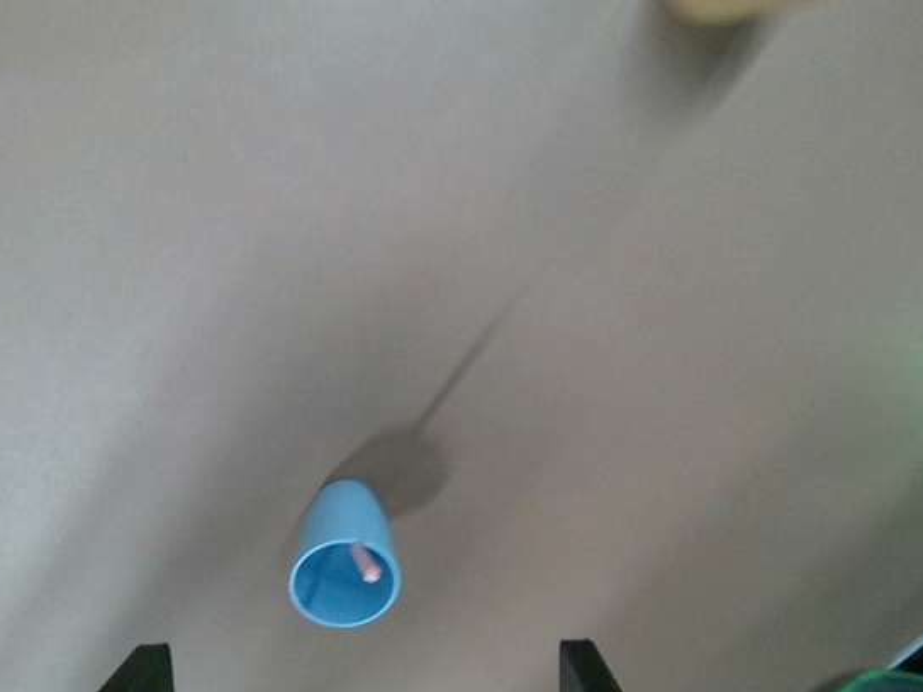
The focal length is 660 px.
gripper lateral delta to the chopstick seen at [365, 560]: left: 0.02 m
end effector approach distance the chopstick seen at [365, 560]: 0.33 m
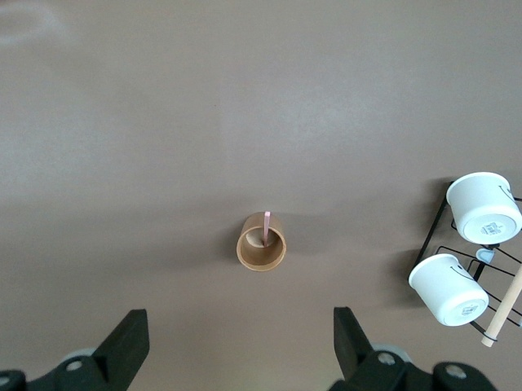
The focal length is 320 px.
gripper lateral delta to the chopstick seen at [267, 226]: right: 0.02 m
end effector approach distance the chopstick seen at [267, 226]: 0.36 m
